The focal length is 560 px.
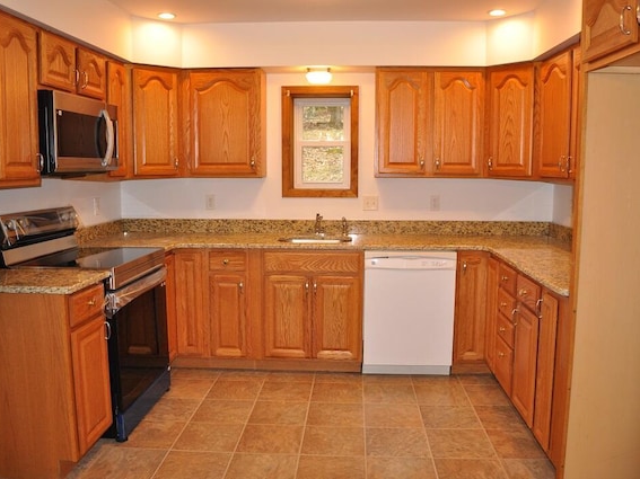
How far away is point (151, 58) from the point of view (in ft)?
12.5

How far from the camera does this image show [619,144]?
2.10 meters

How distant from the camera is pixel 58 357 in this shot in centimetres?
244

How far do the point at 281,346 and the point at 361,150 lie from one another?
156 centimetres

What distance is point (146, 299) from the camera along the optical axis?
10.3ft

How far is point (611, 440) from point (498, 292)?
1343 millimetres

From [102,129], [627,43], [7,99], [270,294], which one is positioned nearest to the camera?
[627,43]

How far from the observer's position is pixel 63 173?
2901mm

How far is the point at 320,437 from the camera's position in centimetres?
294

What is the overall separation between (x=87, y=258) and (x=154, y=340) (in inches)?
23.6

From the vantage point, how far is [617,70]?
206cm

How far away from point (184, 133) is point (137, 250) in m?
1.06

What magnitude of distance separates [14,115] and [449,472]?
263cm

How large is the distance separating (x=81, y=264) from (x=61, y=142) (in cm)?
64

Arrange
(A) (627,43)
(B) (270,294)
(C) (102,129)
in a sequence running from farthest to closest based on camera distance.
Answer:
(B) (270,294) > (C) (102,129) > (A) (627,43)

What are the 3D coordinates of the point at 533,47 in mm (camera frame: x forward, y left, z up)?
(3460, -1340, 1205)

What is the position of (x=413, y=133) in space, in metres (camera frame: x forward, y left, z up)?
(3.85, -0.65, 0.74)

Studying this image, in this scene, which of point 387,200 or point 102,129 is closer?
point 102,129

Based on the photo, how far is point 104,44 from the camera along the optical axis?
3397mm

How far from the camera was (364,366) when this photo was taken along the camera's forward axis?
3796 millimetres

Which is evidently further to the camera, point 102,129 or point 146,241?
point 146,241

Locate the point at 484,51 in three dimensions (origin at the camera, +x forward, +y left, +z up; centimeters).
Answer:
(378, -113, 129)

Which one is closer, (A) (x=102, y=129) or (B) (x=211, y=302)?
(A) (x=102, y=129)
